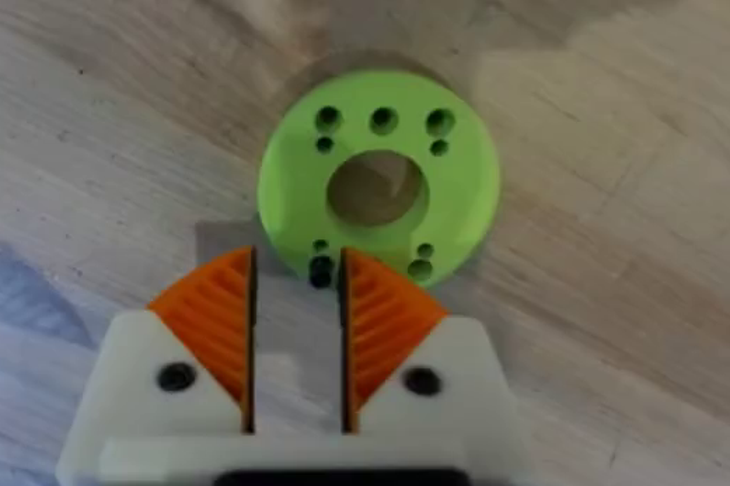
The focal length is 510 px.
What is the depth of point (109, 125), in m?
0.203
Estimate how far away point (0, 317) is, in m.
0.245
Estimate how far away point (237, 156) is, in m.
0.206
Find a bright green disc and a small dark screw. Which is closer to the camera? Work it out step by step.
Bright green disc: pixel (429, 126), depth ≈ 18.1 cm
Small dark screw: pixel (177, 376), depth ≈ 14.7 cm
Compare the depths: 14.7 < 18.1
Closer: small dark screw
